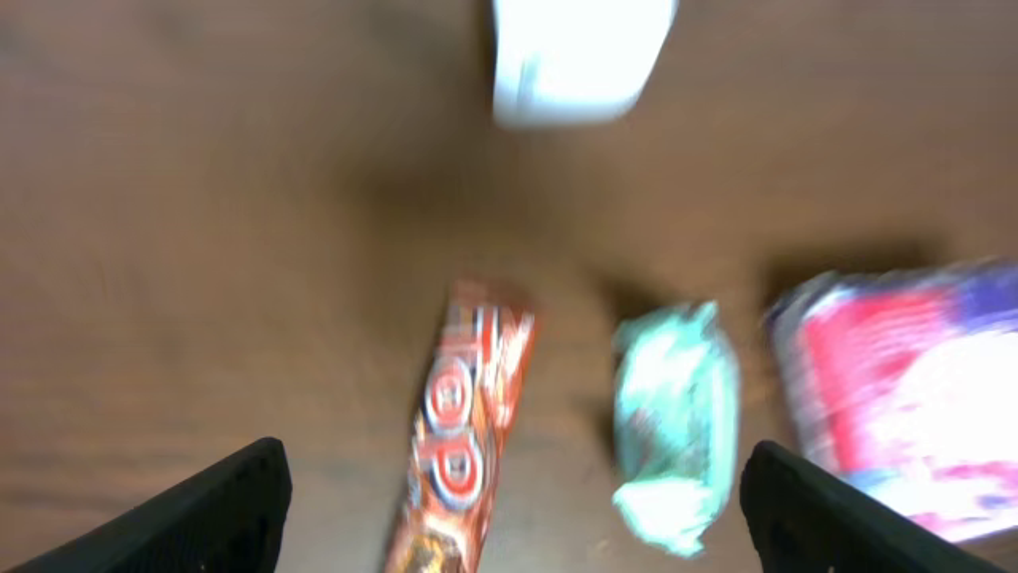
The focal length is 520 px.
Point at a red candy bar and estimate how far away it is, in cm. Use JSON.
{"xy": [465, 419], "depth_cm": 24.0}
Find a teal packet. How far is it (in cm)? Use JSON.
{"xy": [676, 398], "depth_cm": 23.6}
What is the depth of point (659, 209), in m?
0.30
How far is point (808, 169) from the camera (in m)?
0.32
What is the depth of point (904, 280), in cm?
25.5
